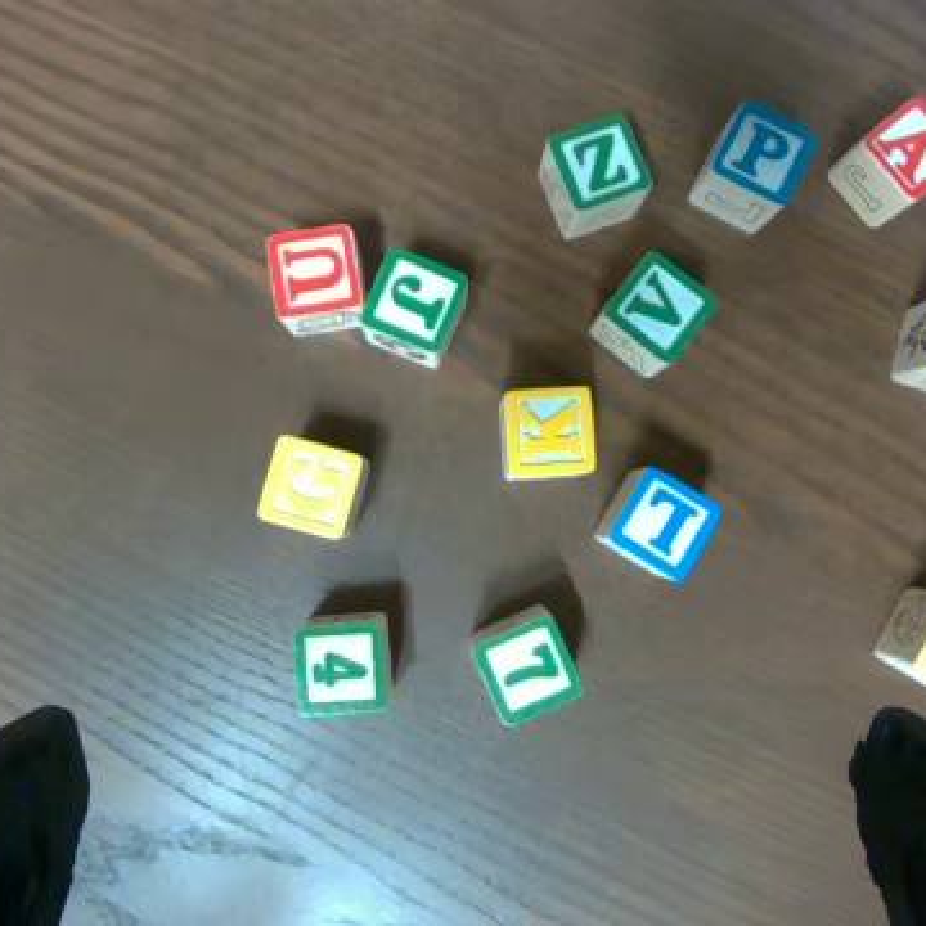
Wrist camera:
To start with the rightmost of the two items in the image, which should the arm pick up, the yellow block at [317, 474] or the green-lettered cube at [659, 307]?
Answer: the green-lettered cube
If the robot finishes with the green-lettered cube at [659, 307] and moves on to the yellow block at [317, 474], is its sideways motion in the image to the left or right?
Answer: left
